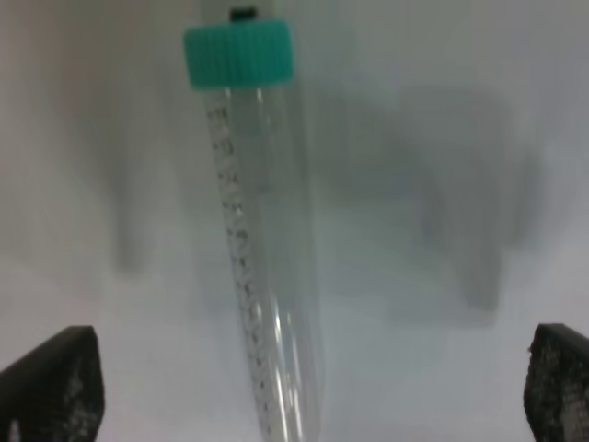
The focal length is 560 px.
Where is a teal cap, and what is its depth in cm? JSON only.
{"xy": [240, 54], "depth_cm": 11.6}
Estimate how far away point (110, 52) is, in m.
0.126
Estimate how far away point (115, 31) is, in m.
0.125
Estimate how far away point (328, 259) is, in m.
0.142
